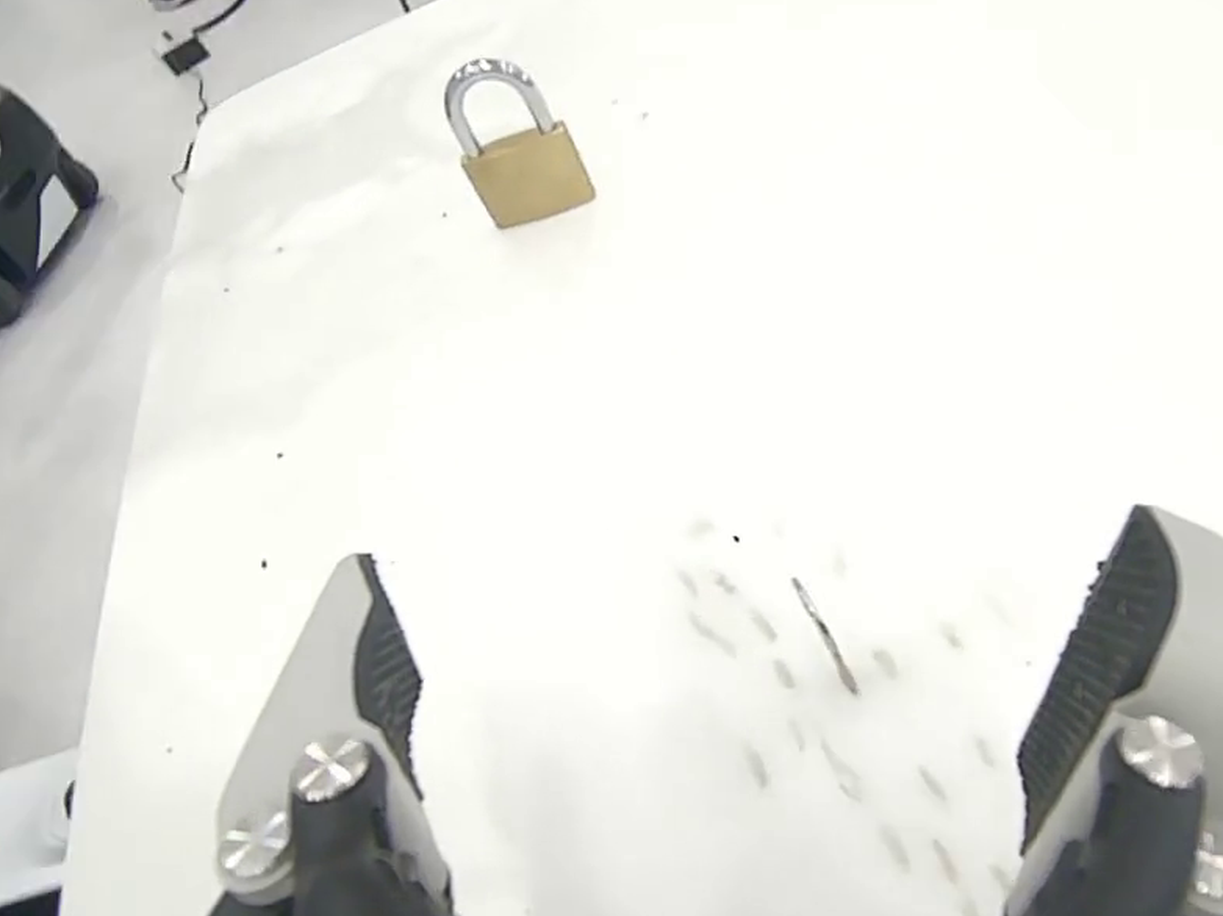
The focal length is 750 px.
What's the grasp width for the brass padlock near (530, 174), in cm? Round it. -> 4 centimetres
